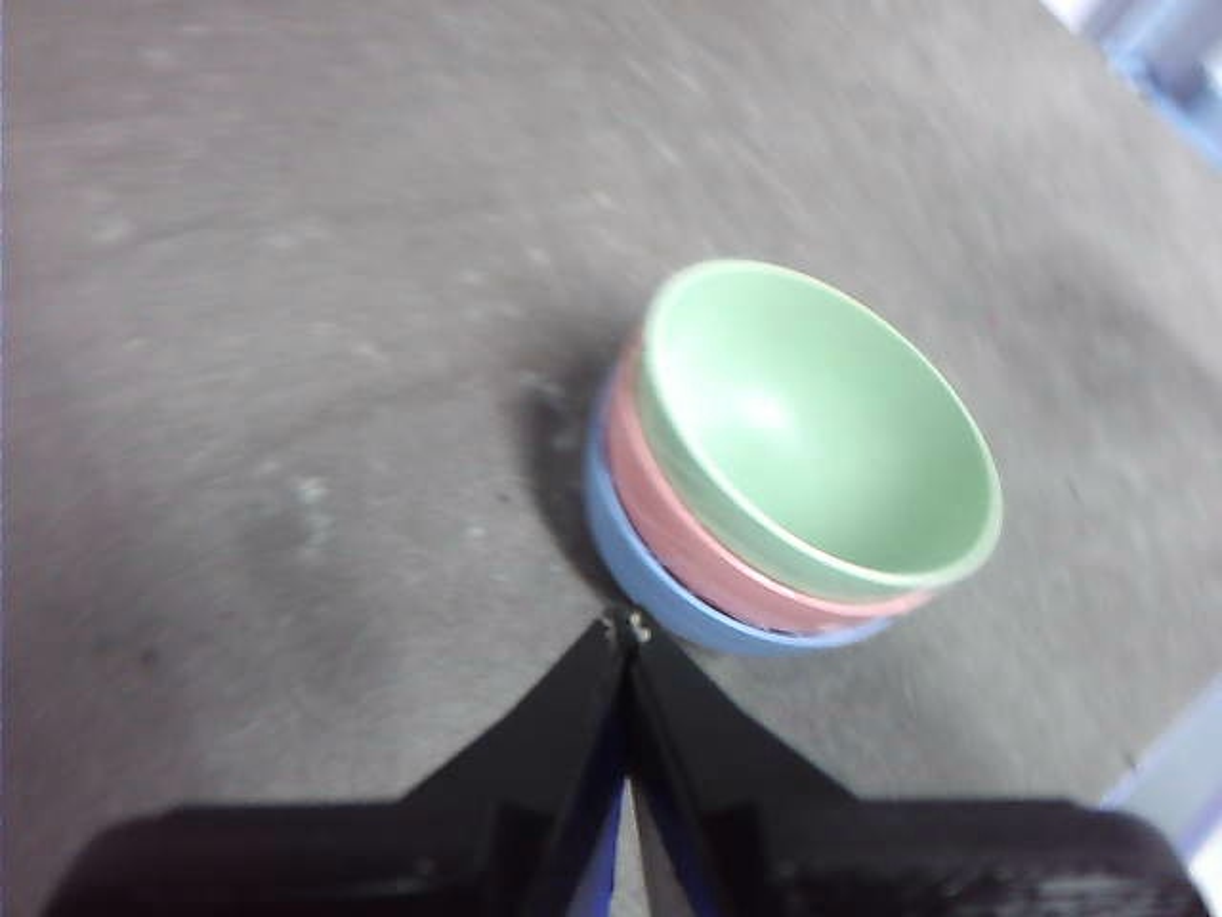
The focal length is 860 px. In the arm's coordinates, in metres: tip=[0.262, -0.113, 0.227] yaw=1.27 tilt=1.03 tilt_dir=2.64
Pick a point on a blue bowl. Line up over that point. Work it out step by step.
Blue bowl: pixel (642, 577)
Going straight down, the gripper lands: below the image
Offset right in the image ≈ 0.059 m
Offset up in the image ≈ 0.108 m
Image right, in the arm's axes = (cos(yaw), sin(yaw)) = (cos(1.27), sin(1.27)) = (0.296, 0.955)
Image up, in the arm's axes = (-sin(yaw), cos(yaw)) = (-0.955, 0.296)
Move = offset right × image right + offset up × image up = 0.059 × (0.296, 0.955) + 0.108 × (-0.955, 0.296) = (-0.086, 0.088) m
Target = tip + move = (0.262, -0.113) + (-0.086, 0.088) = (0.176, -0.025) m
Distance to move = √((-0.086)² + 0.088²) = 0.123 m
Lined up already (within 0.02 m)? 0.123 ≥ 0.02, so no
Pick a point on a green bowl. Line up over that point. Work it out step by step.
Green bowl: pixel (808, 434)
Going straight down, the gripper lands: below the image
Offset right in the image ≈ 0.146 m
Offset up in the image ≈ 0.204 m
Image right, in the arm's axes = (cos(yaw), sin(yaw)) = (cos(1.27), sin(1.27)) = (0.296, 0.955)
Image up, in the arm's axes = (-sin(yaw), cos(yaw)) = (-0.955, 0.296)
Move = offset right × image right + offset up × image up = 0.146 × (0.296, 0.955) + 0.204 × (-0.955, 0.296) = (-0.152, 0.200) m
Target = tip + move = (0.262, -0.113) + (-0.152, 0.200) = (0.110, 0.087) m
Distance to move = √((-0.152)² + 0.200²) = 0.251 m
Lined up already (within 0.02 m)? 0.251 ≥ 0.02, so no
